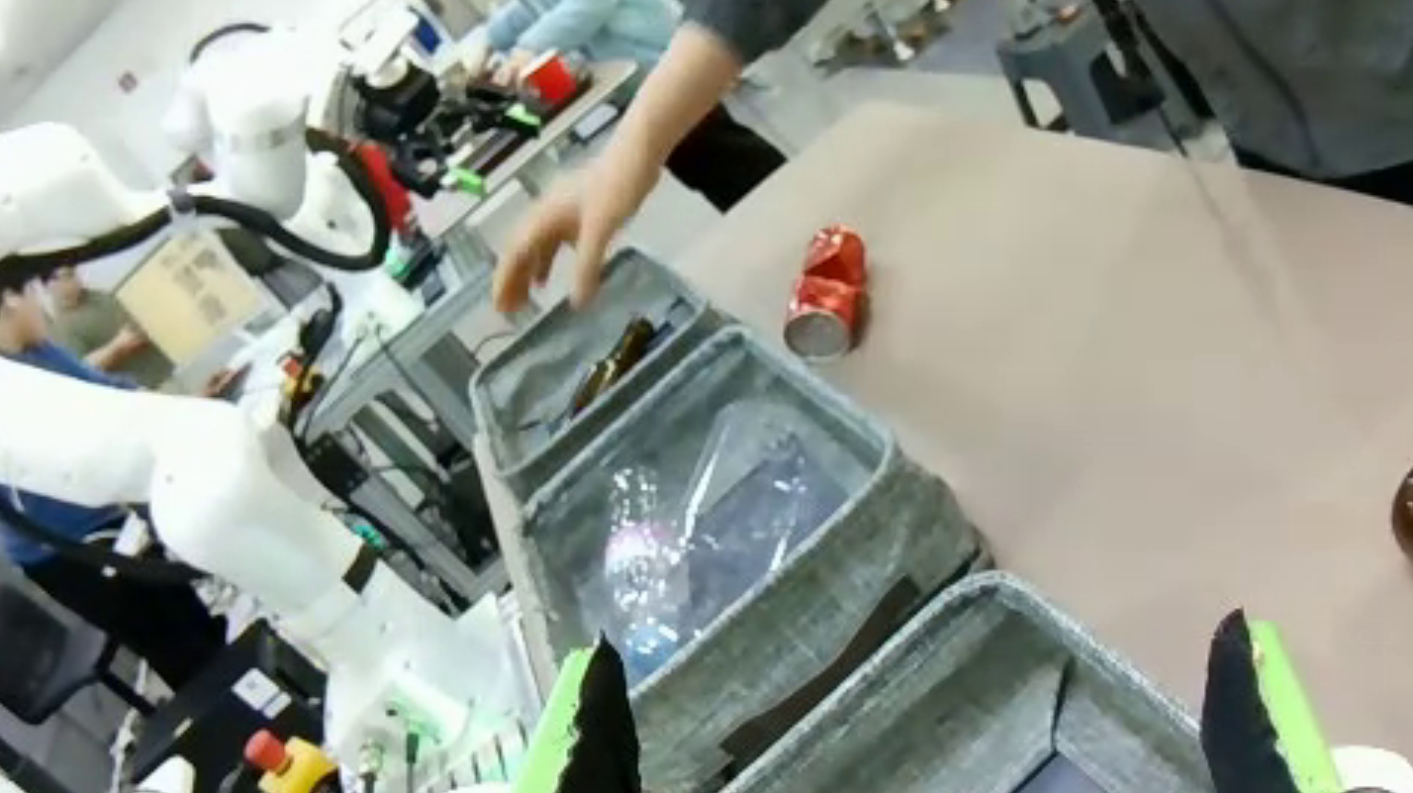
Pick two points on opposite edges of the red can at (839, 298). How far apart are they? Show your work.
Physical size: about 5.4 cm
Endpoints: (798, 284), (866, 307)
Size in pixels = sqrt((866 - 798)^2 + (307 - 284)^2) = 72 px
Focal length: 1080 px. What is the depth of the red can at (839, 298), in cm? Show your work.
Depth = focal length * physical size / size in pixels = 1080 * 5.4 / 72 = 81.0 cm
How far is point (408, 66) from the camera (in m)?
0.991
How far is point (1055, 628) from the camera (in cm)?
40.1
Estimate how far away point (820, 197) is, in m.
1.070
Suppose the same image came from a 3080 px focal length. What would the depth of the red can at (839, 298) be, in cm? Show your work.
Depth = focal length * physical size / size in pixels = 3080 * 5.4 / 72 = 231.0 cm
